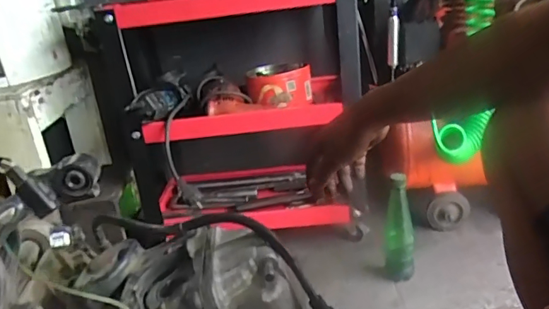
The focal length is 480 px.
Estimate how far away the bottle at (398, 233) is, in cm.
91.5
